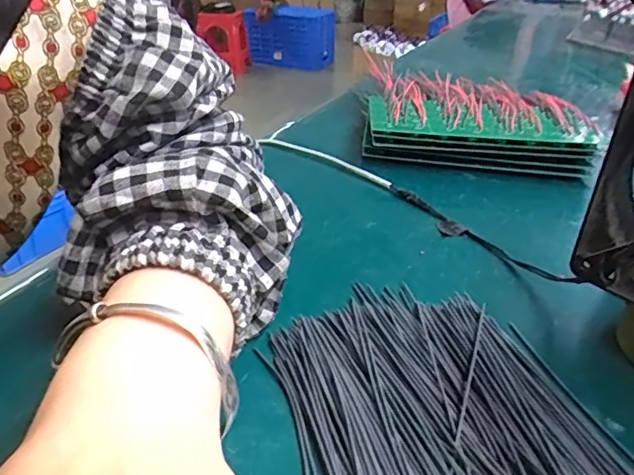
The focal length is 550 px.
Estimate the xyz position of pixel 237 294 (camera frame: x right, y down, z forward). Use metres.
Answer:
(-0.031, 0.022, 0.215)

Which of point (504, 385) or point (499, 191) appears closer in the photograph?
point (504, 385)

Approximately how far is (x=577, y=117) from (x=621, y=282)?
0.882 feet

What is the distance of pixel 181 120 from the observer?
0.250 meters

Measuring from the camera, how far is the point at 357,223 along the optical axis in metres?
0.372

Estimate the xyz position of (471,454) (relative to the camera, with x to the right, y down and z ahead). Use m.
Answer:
(0.059, 0.082, 0.209)

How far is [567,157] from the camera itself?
429 millimetres

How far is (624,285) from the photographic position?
0.252 metres

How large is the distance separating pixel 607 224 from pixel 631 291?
0.033m

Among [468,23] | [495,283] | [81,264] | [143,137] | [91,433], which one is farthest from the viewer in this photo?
[468,23]

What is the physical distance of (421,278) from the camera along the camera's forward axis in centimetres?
31.3

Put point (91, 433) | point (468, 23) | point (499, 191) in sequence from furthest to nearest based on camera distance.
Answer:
point (468, 23)
point (499, 191)
point (91, 433)

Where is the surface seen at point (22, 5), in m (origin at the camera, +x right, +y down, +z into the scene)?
(-0.108, -0.085, 0.202)

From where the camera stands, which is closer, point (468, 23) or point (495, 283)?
point (495, 283)

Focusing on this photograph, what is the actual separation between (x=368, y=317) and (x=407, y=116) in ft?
0.787

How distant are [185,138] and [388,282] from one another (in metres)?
0.134

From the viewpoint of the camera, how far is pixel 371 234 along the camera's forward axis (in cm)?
35.7

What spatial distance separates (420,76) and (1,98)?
468mm

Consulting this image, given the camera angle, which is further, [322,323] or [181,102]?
[322,323]

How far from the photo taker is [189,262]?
8.13 inches

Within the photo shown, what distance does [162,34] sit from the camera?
25.4cm

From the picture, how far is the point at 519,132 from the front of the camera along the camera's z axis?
1.445 ft

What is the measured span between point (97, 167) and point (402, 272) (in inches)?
6.84
